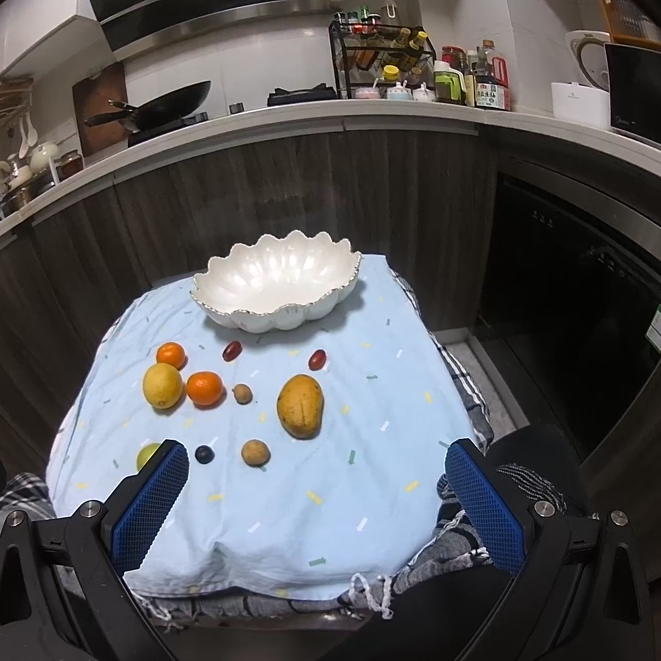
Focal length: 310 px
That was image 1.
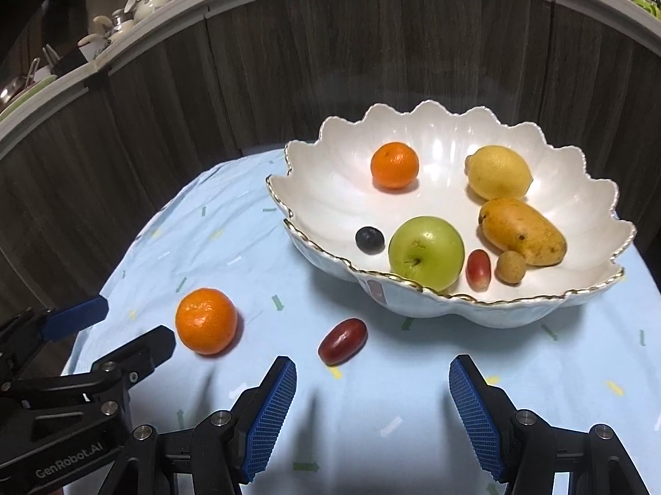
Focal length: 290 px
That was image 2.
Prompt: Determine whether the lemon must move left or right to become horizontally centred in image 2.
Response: Left

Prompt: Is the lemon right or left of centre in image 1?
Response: Left

